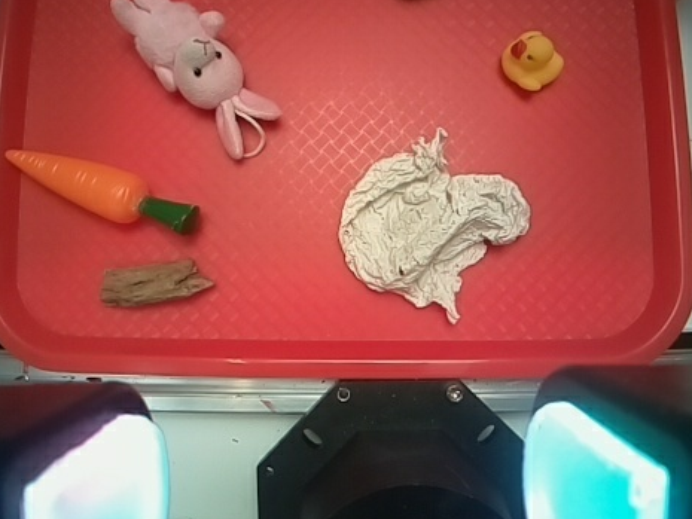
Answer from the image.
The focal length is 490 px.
How far is the spot at <664, 46> from where the picture was taken, in cm? Answer: 27.5 cm.
Is the separation between the spot at <569, 127> and the camera under 20 cm? (Y/N) Answer: N.
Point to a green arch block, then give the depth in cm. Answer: I can't find the green arch block in this picture.
Camera distance of the plush rabbit, in cm? Answer: 25.9 cm.
From where this photo was taken, how far away is the carrot, in cm? Answer: 27.0 cm.
At which pixel can you see a yellow duck, and how far away, in cm? Answer: <533, 61>, 27.0 cm
Give a pixel on a crumpled paper, and its distance along the optical axis in cm. Answer: <426, 226>, 27.3 cm
